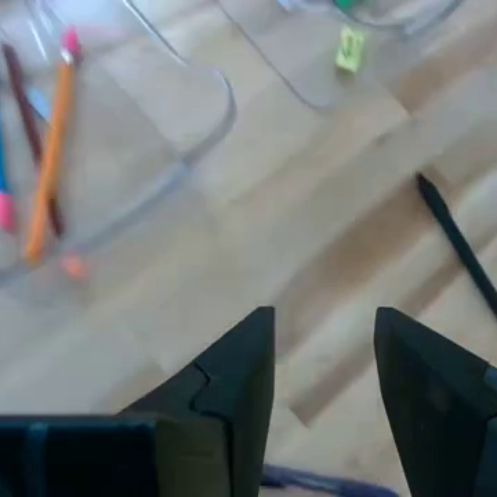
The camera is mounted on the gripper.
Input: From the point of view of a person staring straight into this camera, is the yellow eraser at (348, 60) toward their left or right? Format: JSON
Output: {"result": "left"}
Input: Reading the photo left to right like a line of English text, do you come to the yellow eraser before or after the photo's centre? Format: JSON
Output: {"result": "after"}
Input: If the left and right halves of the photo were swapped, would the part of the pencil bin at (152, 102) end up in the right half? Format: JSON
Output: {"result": "yes"}
